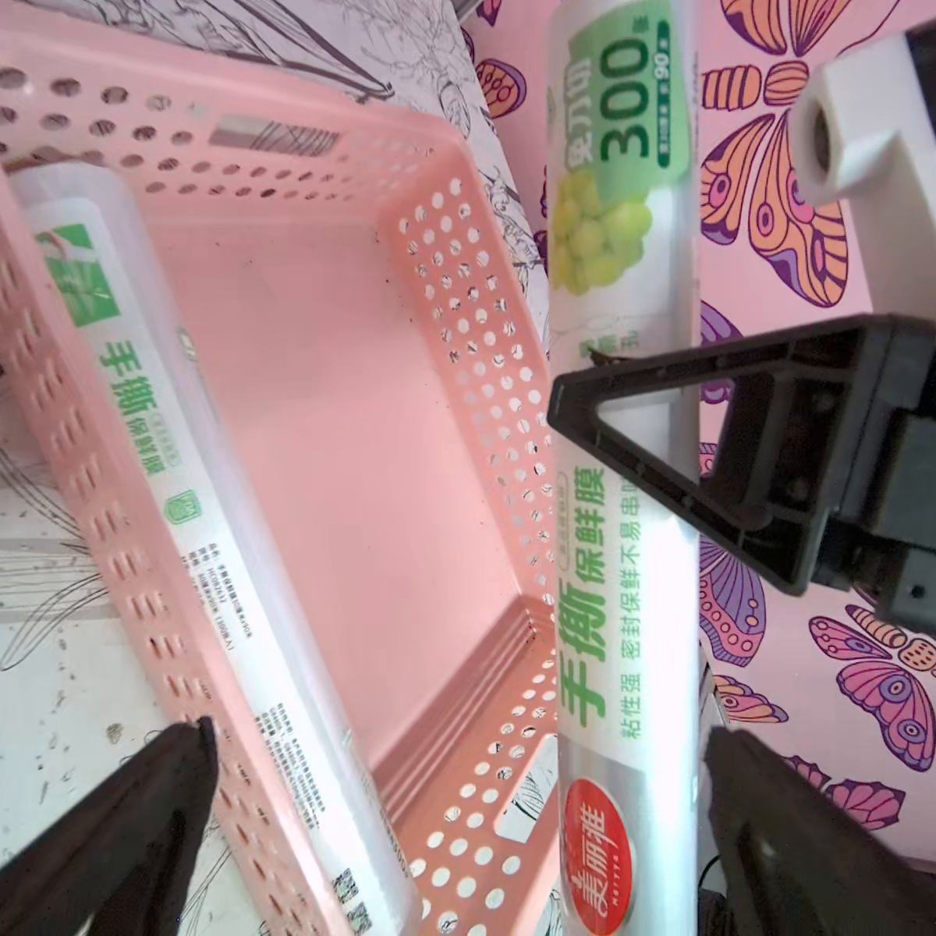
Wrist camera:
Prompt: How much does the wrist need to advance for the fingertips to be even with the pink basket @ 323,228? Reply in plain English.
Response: The along-axis distance from the fingertips to the pink basket @ 323,228 works out to 0.286 metres.

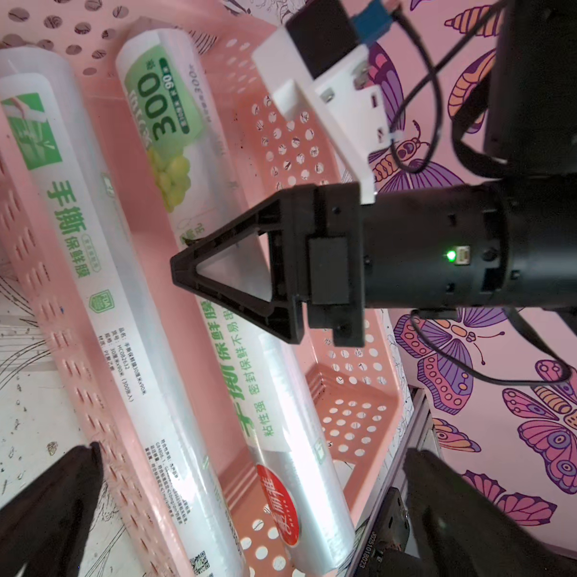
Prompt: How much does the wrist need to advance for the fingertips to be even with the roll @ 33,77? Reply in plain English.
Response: The along-axis distance from the fingertips to the roll @ 33,77 works out to 0.115 metres.

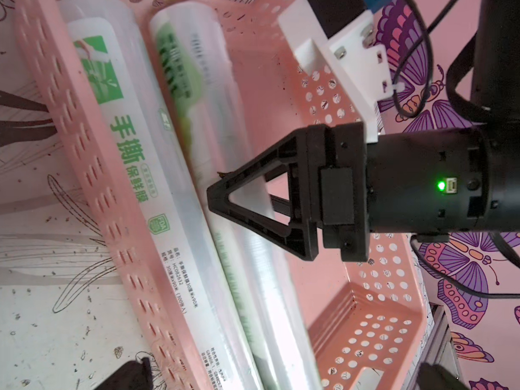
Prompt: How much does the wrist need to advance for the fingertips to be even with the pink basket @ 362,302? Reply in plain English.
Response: The along-axis distance from the fingertips to the pink basket @ 362,302 works out to 0.208 metres.

